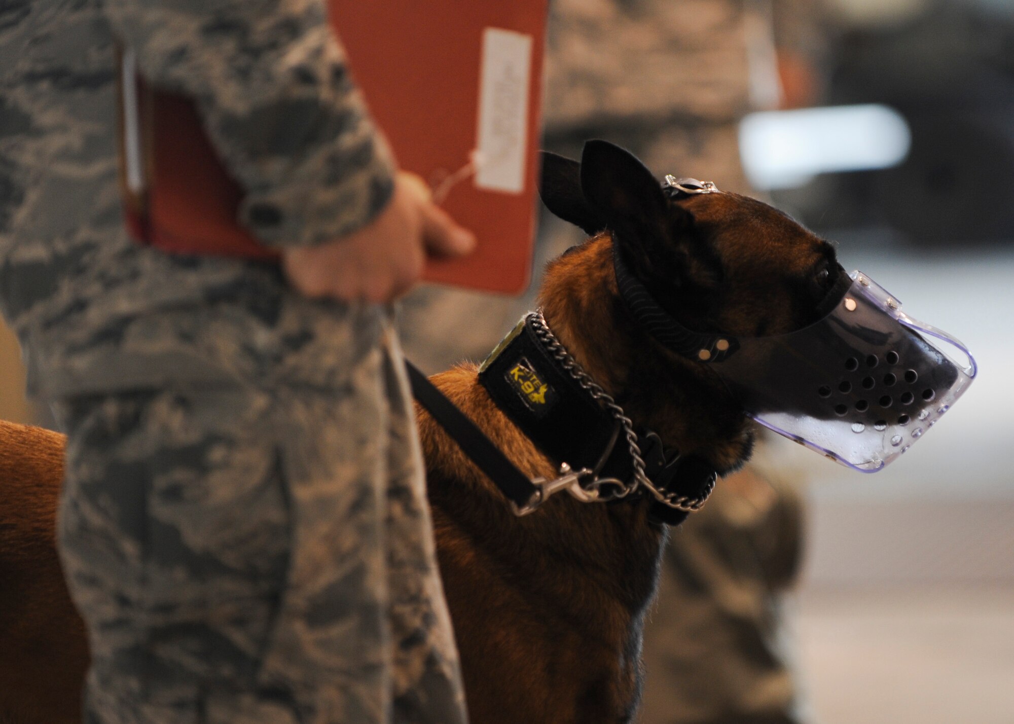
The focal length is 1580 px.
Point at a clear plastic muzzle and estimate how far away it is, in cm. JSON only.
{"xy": [852, 378], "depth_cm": 116.3}
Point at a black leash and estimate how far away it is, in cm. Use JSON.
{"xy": [471, 440], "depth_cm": 110.2}
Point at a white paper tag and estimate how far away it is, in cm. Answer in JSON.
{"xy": [504, 110], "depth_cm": 90.7}
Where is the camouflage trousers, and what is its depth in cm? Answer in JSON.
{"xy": [259, 548], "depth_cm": 87.3}
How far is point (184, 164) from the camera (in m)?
0.840
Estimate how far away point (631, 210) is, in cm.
113.6
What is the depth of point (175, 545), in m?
0.861
